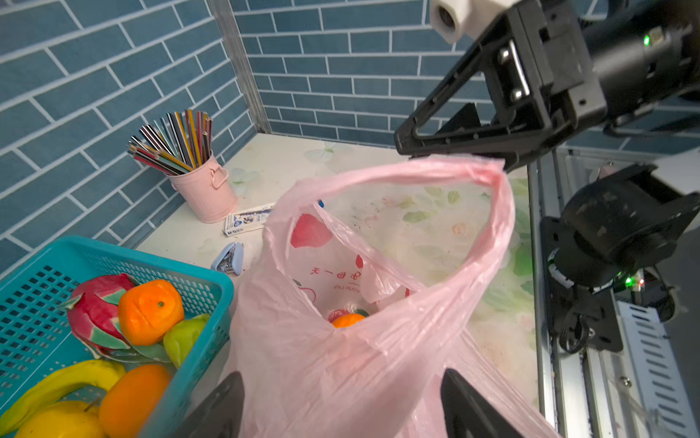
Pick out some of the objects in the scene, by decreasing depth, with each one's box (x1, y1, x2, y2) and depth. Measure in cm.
1. white pen package: [222, 203, 275, 237]; 49.7 cm
2. pink metal bucket: [168, 157, 238, 223]; 47.3 cm
3. red dragon fruit: [61, 273, 134, 355]; 32.2 cm
4. orange fruit: [117, 280, 184, 346]; 30.6 cm
5. green pear: [163, 314, 211, 369]; 29.8 cm
6. orange fruit: [98, 364, 171, 438]; 27.3 cm

